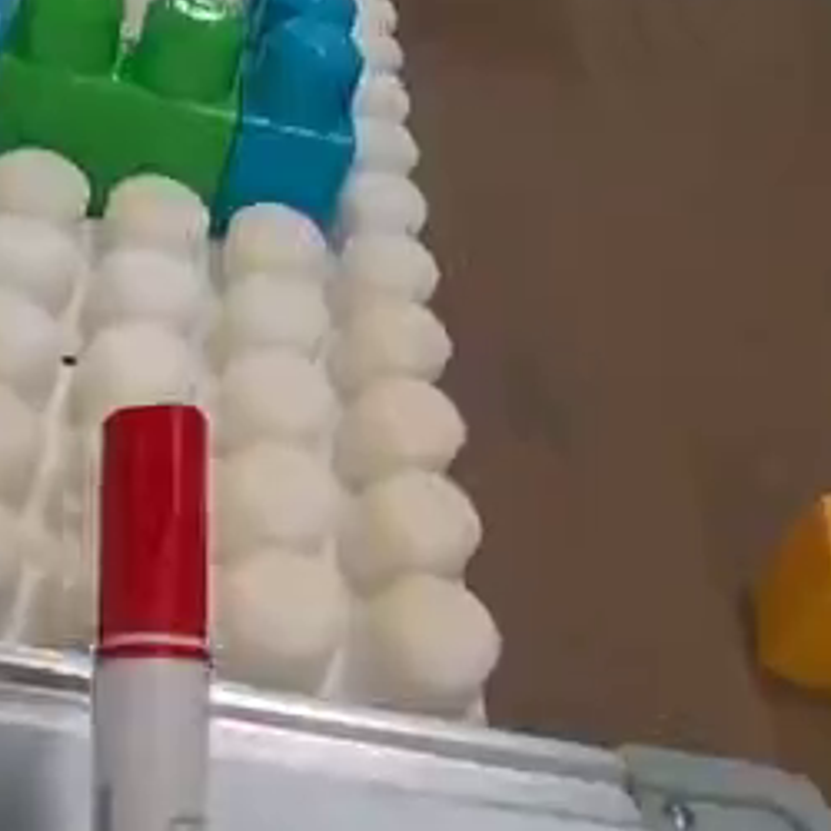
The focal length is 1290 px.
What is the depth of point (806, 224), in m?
0.51
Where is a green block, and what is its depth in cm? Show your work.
Pixel: (144, 111)
Opposite edges: (2, 60), (233, 119)
Apparent size = sqrt((233 - 2)^2 + (119 - 60)^2) = 238 px
Physical size: about 6.0 cm
Depth = focal length * physical size / apparent size = 1290 * 6.0 / 238 = 32.5 cm
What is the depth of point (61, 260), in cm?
30.4
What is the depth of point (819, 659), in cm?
31.7
